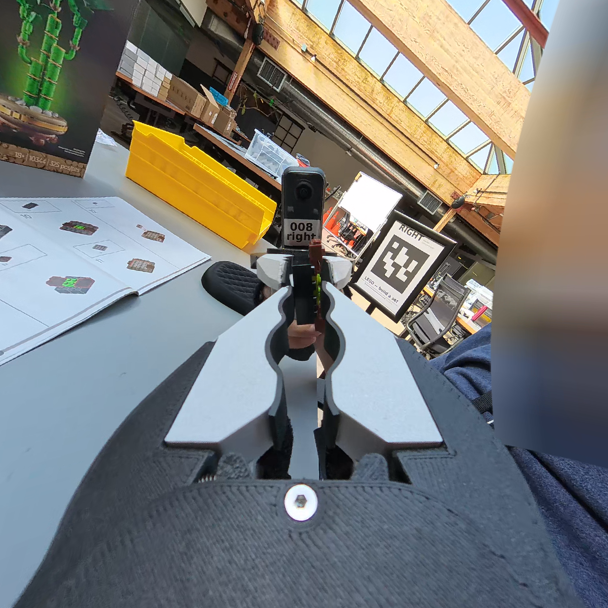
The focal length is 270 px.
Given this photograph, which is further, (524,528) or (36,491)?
(36,491)

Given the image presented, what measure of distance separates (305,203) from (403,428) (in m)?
0.26

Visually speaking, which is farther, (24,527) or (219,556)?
(24,527)

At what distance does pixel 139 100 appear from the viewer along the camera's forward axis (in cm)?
278.0

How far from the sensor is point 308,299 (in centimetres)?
15.0

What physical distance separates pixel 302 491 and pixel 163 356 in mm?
247

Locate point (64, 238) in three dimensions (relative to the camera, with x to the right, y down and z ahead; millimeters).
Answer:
(-264, -71, 312)

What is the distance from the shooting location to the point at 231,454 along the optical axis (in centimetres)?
6.1

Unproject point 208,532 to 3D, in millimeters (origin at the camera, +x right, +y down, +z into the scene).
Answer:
(-16, 39, 46)

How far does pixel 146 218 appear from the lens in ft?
1.54

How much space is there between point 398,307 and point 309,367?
63.3cm

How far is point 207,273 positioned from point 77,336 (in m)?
0.20

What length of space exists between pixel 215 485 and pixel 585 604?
0.20 m

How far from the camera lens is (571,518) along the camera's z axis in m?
0.15

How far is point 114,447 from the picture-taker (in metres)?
0.06

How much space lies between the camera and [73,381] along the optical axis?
19.8 cm

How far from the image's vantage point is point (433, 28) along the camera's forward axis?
347.3 cm

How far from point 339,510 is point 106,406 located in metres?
0.21

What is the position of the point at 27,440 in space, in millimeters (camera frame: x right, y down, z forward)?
(-157, 79, 158)

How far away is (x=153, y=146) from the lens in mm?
538

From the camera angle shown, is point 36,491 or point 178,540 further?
point 36,491
